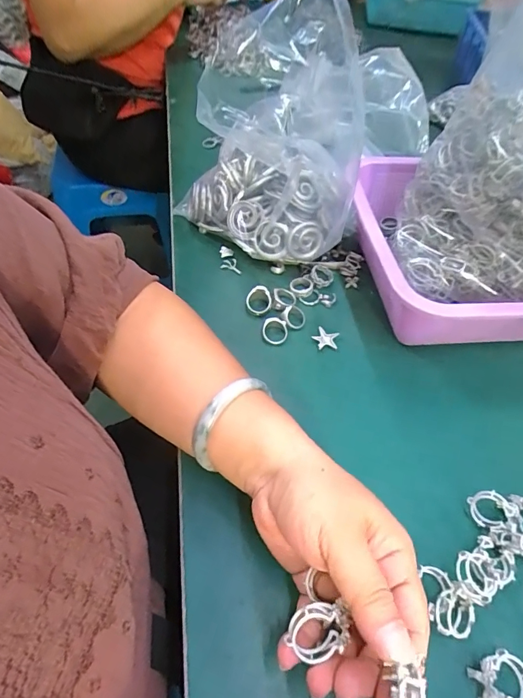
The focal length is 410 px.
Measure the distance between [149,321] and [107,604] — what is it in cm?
17.0

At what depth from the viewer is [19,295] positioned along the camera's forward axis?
0.753 feet

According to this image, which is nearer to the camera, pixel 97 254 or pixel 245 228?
pixel 97 254

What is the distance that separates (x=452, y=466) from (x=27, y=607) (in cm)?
29.7

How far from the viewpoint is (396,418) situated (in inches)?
13.63

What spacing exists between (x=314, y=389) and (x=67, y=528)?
0.724ft

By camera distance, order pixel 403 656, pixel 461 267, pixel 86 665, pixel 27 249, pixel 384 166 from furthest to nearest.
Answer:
pixel 384 166
pixel 461 267
pixel 27 249
pixel 86 665
pixel 403 656

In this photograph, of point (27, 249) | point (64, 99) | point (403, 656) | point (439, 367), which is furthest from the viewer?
point (64, 99)

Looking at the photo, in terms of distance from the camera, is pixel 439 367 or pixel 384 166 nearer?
pixel 439 367

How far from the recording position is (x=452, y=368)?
1.233 feet

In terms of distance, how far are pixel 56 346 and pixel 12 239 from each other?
0.235ft

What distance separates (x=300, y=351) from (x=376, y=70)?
1.427 feet

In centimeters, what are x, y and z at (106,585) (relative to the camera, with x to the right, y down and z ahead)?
(-7.6, 11.6, 20.1)

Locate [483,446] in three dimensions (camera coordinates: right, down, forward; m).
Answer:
(0.185, 0.081, 0.343)

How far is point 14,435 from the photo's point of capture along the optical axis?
0.583 feet

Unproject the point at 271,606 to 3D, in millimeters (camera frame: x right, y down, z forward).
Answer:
(6, 155, 248)

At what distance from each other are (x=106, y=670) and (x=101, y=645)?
0.015m

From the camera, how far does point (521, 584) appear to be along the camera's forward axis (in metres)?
0.270

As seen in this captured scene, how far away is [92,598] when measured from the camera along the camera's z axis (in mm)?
192

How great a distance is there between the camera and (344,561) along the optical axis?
189 mm

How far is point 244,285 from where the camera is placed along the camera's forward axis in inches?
16.11

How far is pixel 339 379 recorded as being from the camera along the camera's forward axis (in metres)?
0.362

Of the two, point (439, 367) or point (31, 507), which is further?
point (439, 367)
